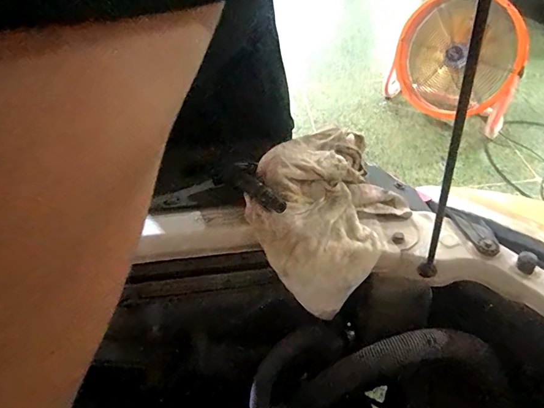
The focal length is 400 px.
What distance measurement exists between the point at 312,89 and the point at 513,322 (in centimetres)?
159.7

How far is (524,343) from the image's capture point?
50.6cm

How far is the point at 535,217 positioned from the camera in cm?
50.8

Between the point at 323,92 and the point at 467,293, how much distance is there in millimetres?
1545

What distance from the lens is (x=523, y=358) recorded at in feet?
1.646

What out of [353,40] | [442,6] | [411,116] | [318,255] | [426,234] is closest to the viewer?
[318,255]

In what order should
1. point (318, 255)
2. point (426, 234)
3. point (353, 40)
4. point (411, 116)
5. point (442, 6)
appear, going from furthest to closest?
point (353, 40)
point (411, 116)
point (442, 6)
point (426, 234)
point (318, 255)

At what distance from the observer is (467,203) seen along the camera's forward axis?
0.566 metres

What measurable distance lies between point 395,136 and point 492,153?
16.23 inches

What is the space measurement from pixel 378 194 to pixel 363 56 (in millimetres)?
1972

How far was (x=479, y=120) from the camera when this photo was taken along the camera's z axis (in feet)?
5.818

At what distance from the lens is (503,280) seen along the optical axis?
452 mm

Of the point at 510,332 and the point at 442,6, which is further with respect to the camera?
the point at 442,6

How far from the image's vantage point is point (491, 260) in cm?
46.7

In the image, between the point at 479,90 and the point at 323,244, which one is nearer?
the point at 323,244

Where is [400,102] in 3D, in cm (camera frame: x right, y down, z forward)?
(63.0, -49.8, 189.8)

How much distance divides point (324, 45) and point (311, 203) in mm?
1866

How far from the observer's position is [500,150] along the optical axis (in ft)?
5.361

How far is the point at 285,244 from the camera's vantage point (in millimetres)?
498

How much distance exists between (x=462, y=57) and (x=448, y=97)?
0.643ft

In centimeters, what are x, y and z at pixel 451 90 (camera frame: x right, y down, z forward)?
(81.6, -51.4, 174.1)

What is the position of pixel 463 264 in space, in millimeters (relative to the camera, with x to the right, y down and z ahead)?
(241, 76, 481)

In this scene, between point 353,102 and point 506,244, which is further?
point 353,102
